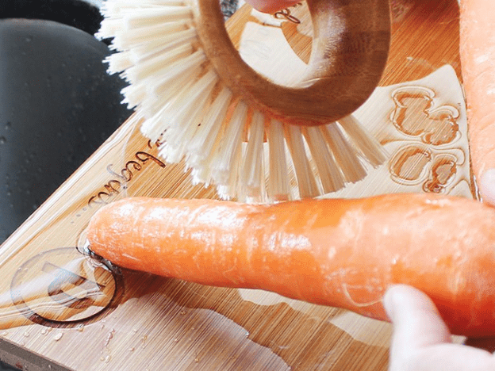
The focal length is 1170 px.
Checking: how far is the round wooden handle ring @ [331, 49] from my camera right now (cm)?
I'd estimate 40.8 cm.
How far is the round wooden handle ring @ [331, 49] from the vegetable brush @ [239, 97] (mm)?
It's about 45 mm.
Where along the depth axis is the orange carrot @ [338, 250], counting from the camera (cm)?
Around 37.9 cm.
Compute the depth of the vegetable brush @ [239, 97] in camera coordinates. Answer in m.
Looks like 0.378 m.
